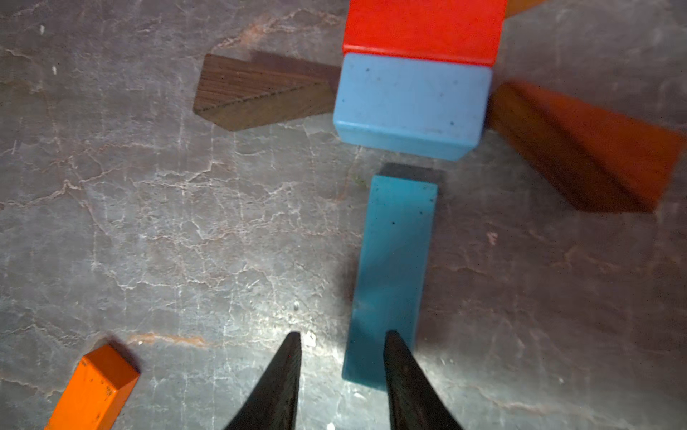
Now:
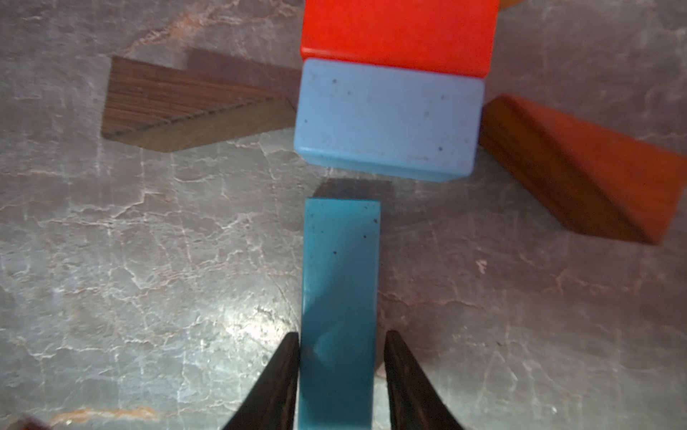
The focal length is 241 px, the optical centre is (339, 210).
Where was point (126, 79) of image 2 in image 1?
[213, 69]
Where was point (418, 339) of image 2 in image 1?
[430, 300]
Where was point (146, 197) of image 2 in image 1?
[213, 166]
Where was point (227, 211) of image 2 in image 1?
[274, 180]
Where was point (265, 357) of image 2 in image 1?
[296, 304]
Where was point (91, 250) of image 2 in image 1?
[169, 206]
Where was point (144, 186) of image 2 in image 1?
[212, 157]
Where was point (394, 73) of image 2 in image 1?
[416, 63]
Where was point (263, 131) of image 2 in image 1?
[307, 115]
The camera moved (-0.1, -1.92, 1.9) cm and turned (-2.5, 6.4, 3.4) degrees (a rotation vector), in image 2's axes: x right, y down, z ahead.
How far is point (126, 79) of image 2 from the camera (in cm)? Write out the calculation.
Same point in image 1: (213, 69)
Lens distortion: small, but non-square pixels can throw off triangulation
Depth ≈ 7.9 cm
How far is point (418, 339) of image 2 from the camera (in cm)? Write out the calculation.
Same point in image 1: (430, 300)
Lens distortion: small, but non-square pixels can throw off triangulation
Depth ≈ 10.6 cm
